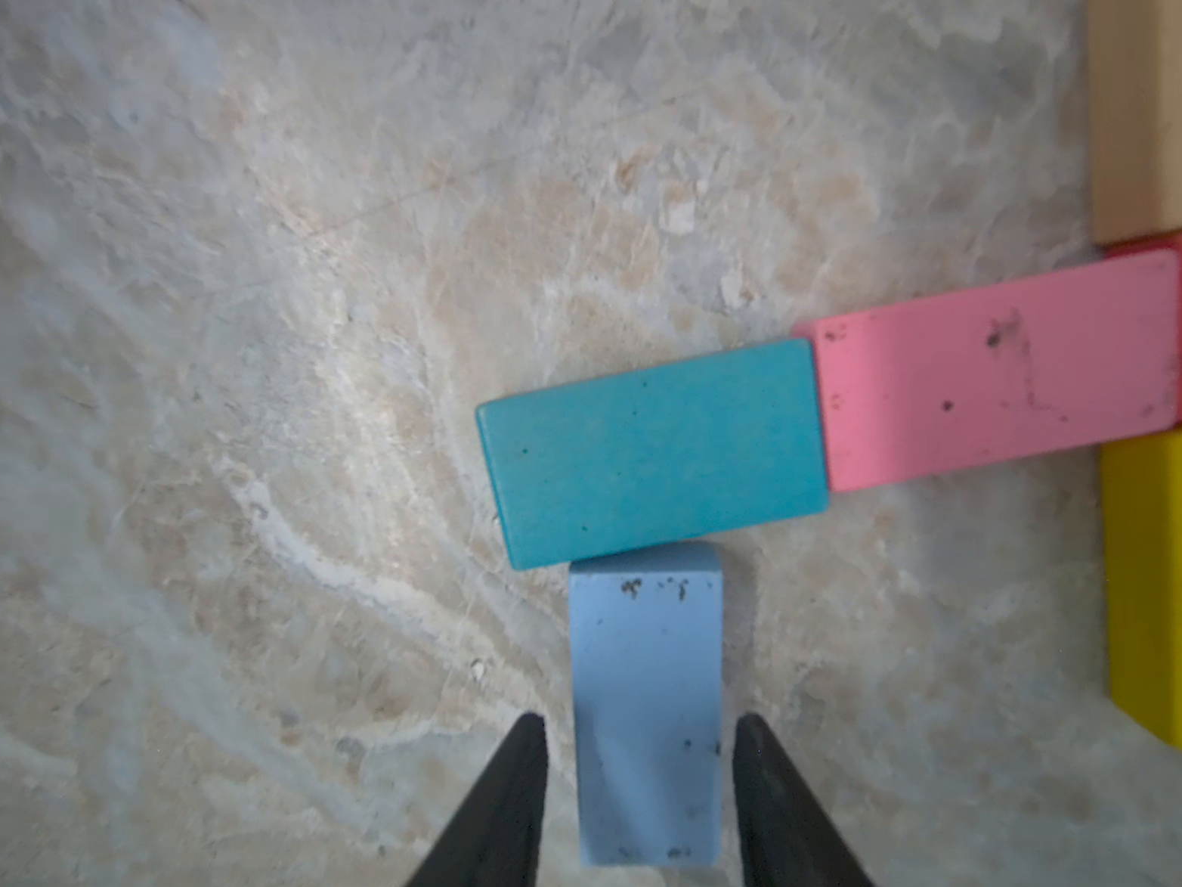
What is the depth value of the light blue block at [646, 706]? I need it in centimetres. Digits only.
9.8

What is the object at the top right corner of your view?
It is a tan, wood-coloured block, partly cut off by the edge of the picture.

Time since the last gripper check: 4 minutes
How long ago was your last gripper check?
4 minutes ago

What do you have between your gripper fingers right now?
a light blue block

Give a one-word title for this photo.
Blocks

